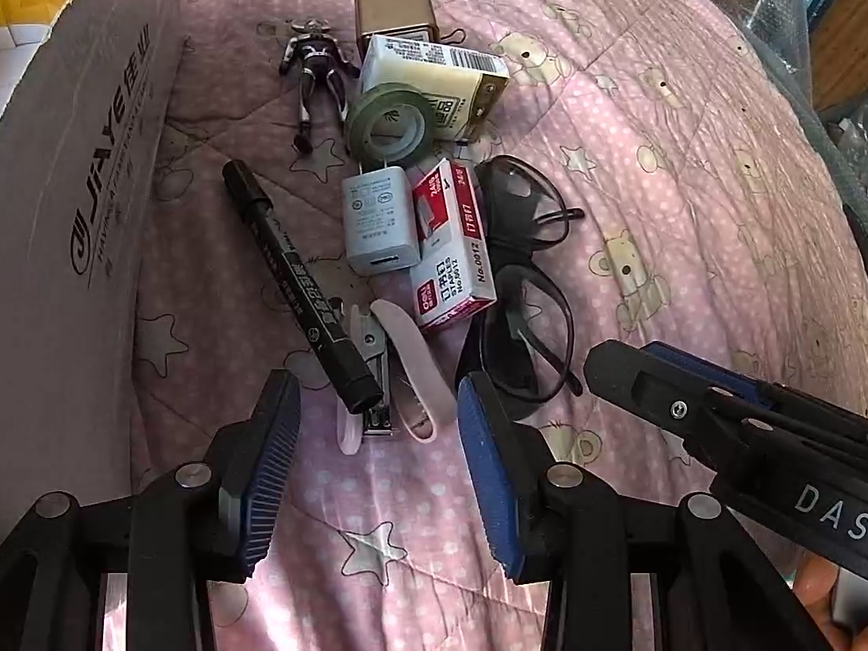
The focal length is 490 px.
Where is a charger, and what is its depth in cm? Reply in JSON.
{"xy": [378, 221], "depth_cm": 21.2}
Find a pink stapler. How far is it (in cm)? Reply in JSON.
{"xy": [394, 379], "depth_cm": 19.8}
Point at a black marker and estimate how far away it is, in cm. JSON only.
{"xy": [300, 288], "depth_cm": 18.3}
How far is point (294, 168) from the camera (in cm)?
24.1
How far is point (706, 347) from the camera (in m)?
0.24
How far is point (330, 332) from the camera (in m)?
0.17
